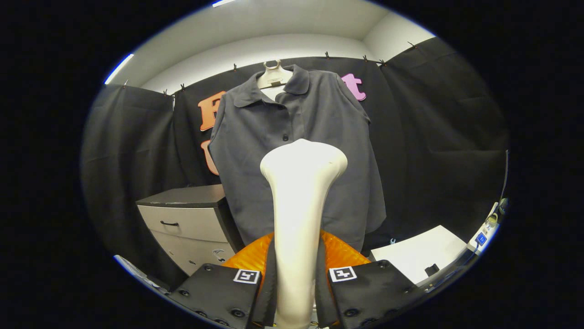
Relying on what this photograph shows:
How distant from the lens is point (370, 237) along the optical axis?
1.053m

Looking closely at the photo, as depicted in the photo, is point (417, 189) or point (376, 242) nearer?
point (417, 189)

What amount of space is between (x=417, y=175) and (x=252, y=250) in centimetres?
133.5

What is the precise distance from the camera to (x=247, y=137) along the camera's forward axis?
16.43 inches

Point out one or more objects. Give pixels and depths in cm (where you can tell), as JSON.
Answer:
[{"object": "blue screen", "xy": [481, 237]}, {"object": "dark grey short-sleeved shirt", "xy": [255, 137], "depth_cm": 41.6}, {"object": "low cabinet", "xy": [186, 223], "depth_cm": 42.3}, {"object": "white tabletop", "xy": [419, 257]}, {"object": "white garment steamer", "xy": [299, 214], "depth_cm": 11.1}, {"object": "white hanger", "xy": [273, 75]}]

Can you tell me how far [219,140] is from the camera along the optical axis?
0.410m

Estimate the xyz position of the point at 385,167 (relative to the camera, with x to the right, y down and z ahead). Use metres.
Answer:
(0.719, -0.033, 1.043)

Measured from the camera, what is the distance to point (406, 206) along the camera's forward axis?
100.9 cm

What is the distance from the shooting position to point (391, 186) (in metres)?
1.047

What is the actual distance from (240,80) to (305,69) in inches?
21.66

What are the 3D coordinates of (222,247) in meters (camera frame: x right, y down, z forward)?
(-0.272, 0.329, 0.436)

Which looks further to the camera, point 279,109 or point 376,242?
point 376,242

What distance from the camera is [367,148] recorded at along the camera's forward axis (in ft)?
1.269

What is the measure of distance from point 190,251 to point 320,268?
0.729m

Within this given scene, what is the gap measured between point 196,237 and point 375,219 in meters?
0.691

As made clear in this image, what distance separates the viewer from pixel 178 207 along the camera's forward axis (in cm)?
41.7

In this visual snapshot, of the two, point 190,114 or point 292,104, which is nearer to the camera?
point 292,104

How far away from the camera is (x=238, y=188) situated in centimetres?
41.3
